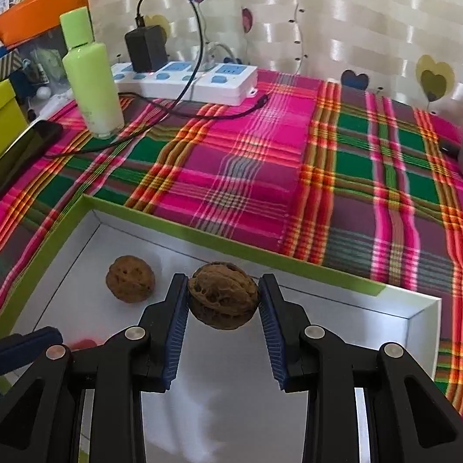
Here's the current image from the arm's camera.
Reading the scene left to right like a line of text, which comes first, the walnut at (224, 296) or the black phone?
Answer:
the black phone
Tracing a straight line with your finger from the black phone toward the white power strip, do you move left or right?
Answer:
right
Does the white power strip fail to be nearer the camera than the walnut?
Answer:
yes
